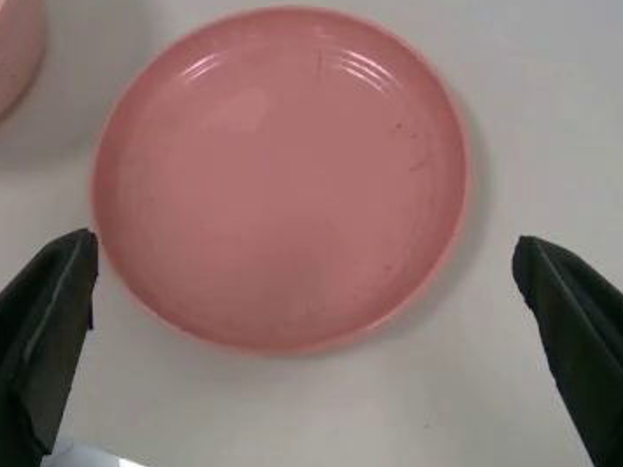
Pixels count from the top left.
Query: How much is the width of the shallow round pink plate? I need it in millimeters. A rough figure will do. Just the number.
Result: 180
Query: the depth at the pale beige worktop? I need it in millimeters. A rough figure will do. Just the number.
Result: 293
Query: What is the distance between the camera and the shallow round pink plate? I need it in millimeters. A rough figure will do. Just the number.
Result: 297
